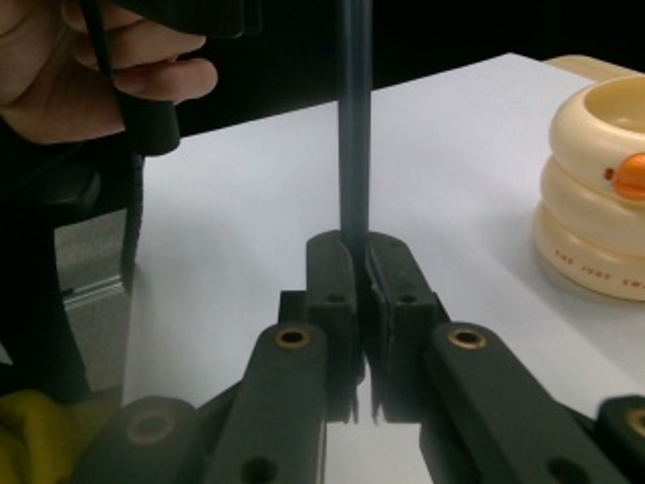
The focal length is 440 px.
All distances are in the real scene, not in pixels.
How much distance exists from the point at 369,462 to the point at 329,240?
0.14 metres

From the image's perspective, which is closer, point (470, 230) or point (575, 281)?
point (575, 281)

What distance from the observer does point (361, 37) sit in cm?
7.8

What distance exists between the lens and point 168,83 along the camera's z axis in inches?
7.59

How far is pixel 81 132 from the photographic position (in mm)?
224

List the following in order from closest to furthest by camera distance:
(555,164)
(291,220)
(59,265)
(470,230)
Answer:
(555,164)
(470,230)
(291,220)
(59,265)

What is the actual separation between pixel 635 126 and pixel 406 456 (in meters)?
0.23

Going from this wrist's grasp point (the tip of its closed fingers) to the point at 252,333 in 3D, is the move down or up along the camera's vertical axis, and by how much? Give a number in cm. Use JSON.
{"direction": "down", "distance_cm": 5.1}

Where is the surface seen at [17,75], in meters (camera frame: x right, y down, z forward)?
(-0.136, -0.074, 0.191)

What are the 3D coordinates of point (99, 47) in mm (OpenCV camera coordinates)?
(-77, -68, 149)

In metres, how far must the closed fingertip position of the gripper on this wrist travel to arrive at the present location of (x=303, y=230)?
0.24

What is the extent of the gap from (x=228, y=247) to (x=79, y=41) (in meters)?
0.19

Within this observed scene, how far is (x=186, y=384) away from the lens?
0.25 meters

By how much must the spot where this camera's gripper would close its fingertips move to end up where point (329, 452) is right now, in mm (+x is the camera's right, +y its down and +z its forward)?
(-3, 95, 97)

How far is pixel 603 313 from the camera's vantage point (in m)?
0.25

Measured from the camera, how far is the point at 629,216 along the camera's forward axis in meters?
0.22

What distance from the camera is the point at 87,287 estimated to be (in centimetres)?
149.3

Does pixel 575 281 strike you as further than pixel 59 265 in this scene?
No

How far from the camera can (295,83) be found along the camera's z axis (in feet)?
2.77

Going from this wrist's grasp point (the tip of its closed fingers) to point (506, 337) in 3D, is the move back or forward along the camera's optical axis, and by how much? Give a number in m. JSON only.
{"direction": "forward", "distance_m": 0.132}

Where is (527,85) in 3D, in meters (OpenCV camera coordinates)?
(0.234, -0.179, 0.502)

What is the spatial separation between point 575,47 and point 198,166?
1002mm

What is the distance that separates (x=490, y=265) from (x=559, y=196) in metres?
0.06

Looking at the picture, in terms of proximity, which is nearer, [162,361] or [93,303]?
[162,361]

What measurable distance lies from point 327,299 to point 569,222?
0.711 ft

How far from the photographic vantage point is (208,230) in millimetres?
371

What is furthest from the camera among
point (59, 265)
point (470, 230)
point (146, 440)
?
point (59, 265)
